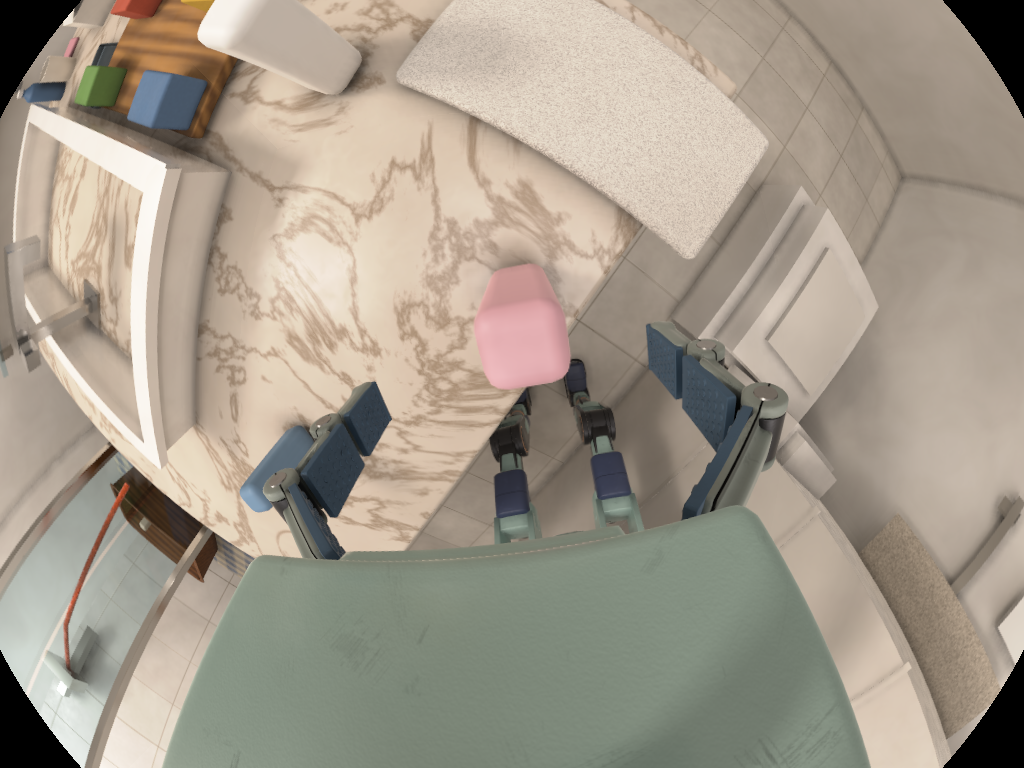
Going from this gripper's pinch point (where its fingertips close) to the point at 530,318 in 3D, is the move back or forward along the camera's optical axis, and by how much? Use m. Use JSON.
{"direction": "forward", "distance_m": 0.056}

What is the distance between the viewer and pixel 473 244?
38.7 cm

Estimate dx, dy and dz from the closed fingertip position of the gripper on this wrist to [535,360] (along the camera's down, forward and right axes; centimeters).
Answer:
(-1.1, 6.8, 1.7)

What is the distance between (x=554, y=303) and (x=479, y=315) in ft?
0.17

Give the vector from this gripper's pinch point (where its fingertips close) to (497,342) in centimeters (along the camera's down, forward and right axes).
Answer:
(-2.3, 6.2, -0.9)

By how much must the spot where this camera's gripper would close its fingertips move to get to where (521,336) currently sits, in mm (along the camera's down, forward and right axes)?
(-27, 60, 7)

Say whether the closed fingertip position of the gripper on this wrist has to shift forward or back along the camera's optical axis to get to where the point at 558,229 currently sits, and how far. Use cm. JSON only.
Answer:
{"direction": "forward", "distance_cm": 20.7}

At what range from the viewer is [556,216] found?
370 millimetres

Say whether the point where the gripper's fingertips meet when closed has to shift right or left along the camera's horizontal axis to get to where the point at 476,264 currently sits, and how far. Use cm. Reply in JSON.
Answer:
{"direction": "left", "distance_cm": 4.2}

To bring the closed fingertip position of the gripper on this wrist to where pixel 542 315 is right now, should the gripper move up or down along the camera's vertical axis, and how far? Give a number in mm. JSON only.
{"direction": "up", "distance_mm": 40}

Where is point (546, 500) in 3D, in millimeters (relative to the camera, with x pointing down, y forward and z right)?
(550, 1575, 163)

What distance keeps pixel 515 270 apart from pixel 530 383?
157 mm

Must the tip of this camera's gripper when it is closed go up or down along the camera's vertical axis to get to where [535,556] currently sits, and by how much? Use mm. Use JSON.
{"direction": "down", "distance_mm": 29}

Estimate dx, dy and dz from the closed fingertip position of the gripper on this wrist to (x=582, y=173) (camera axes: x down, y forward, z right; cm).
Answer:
(-22.4, 15.5, 7.7)

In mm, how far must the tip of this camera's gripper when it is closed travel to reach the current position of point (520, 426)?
827

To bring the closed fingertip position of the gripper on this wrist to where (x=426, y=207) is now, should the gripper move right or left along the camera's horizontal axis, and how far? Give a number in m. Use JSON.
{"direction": "left", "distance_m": 0.100}

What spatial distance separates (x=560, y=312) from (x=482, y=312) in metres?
0.05

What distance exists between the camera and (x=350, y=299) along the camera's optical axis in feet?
1.37

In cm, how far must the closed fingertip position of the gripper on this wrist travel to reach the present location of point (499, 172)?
29.5

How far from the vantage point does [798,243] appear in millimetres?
796
